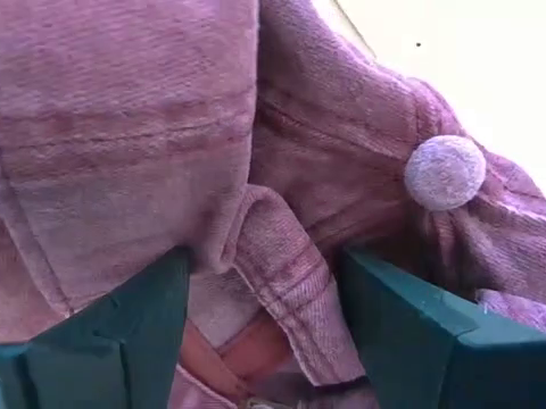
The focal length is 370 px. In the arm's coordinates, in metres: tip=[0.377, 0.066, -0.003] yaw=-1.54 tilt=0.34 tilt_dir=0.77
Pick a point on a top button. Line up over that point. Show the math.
Top button: pixel (446, 172)
Spot straight below the gripper: (271, 267)
Error right in the picture: about 0.041 m
Error up in the picture: about 0.029 m
Picture right, in the arm's axes = (cos(yaw), sin(yaw)) = (cos(-1.54), sin(-1.54)) = (0.031, -1.000)
Picture up, in the arm's axes = (-sin(yaw), cos(yaw)) = (1.000, 0.031)
Move = error right * picture right + error up * picture up = 0.041 * (0.031, -1.000) + 0.029 * (1.000, 0.031) = (0.030, -0.040) m
New position = tip + move = (0.377, 0.066) + (0.030, -0.040) = (0.407, 0.026) m
Length of the move = sqrt(0.030^2 + (-0.040)^2) = 0.050 m
Lined up to begin with (within 0.02 m)? 0.050 >= 0.02, so no
